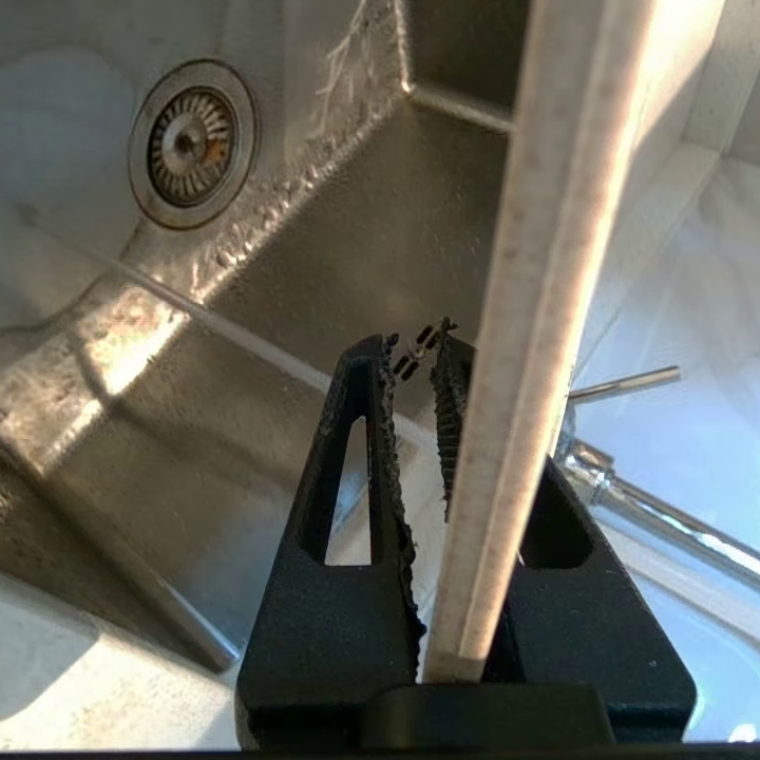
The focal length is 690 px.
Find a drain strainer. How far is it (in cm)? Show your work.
Location: (192, 140)
Edge pixels: (193, 62), (193, 226)
Size in pixels = 226 − 62 = 164 px
Actual size ≈ 11.0 cm
Depth = focal length × actual size ÷ size in pixels = 690 × 11.0 ÷ 164 = 46.3 cm
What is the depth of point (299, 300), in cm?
53.3
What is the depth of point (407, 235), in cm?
55.6
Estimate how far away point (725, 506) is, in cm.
52.2
